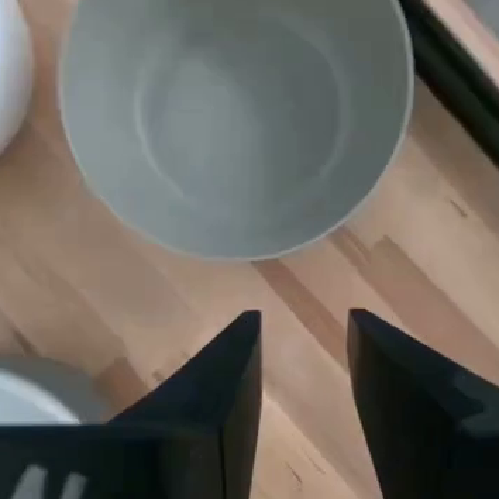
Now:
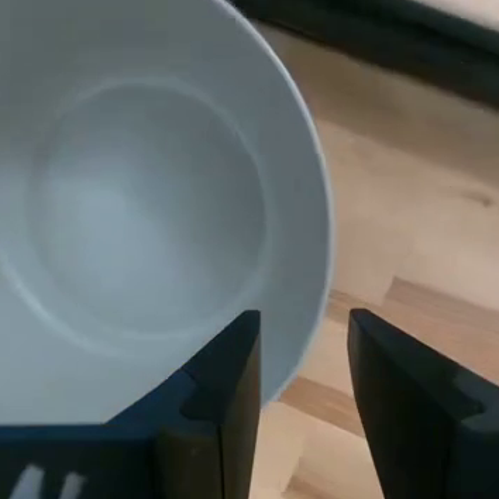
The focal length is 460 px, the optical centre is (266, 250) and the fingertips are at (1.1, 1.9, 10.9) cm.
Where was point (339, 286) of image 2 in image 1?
[348, 224]
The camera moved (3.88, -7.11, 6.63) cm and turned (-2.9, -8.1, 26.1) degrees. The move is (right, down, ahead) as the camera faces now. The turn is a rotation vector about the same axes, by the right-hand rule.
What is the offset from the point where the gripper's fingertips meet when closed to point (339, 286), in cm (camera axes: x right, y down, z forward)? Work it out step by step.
In image 1: (348, 224)
Lens distortion: small
Without the rotation = (348, 224) rotated by (2.9, 8.1, -26.1) degrees = (389, 150)
Disparity in y = 150 - 286 = -136 px
Pixels from centre = 150 - 250 = -100 px
Depth = (focal length × move down - pixels from centre × move ahead) / disparity = (460 × (-7.11) - (-100) × 6.63) / (-136) = (-3270.6 - (-663)) / (-136) = -2607.6 / (-136) = 19.2 cm
Right of the camera = (x - centre x) × depth / focal length = (339 - 266) × 19.2 / 460 = 3.0 cm
Down from the camera = (y - centre y) × depth / focal length = (286 - 250) × 19.2 / 460 = 1.5 cm
From the fingertips = (right, down, depth) - fingertips = (3.0, 1.5, 19.2) - (1.1, 1.9, 10.9) = (1.9, -0.4, 8.3) cm
If I closed now, would that point be between the fingertips? no
